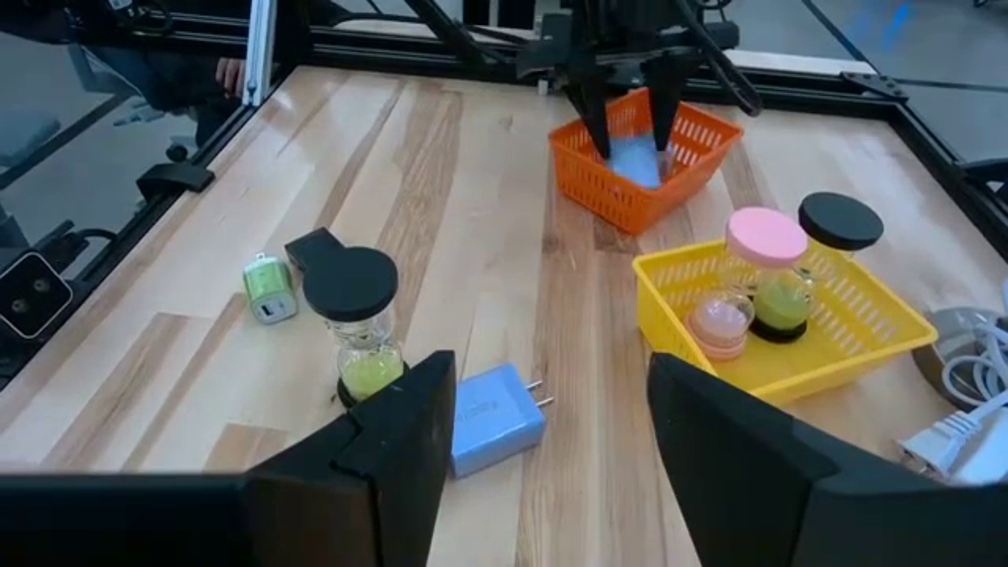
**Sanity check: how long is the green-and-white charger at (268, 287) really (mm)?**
50 mm

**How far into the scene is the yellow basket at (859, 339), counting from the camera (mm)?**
344 mm

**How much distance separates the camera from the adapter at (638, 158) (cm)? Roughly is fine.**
47 cm

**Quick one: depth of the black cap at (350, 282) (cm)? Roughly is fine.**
25 cm

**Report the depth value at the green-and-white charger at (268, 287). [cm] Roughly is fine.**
34 cm

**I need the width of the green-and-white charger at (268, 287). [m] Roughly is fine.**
0.03 m

